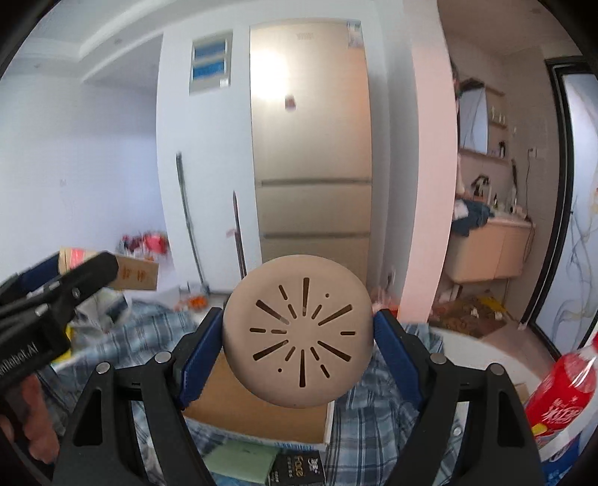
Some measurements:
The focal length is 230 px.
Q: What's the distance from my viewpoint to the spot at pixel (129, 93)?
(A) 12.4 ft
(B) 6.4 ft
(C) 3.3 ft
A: (B)
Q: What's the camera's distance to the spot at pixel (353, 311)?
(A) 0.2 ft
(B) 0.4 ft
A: (B)
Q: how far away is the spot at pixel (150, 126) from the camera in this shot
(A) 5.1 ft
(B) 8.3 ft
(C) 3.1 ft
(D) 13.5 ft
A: (B)
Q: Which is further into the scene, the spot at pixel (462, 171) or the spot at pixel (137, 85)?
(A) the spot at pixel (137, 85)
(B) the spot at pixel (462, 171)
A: (A)
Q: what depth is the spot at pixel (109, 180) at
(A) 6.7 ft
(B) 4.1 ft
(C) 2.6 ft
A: (A)
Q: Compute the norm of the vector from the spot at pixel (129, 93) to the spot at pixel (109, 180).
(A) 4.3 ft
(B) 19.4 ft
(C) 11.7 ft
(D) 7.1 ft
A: (A)
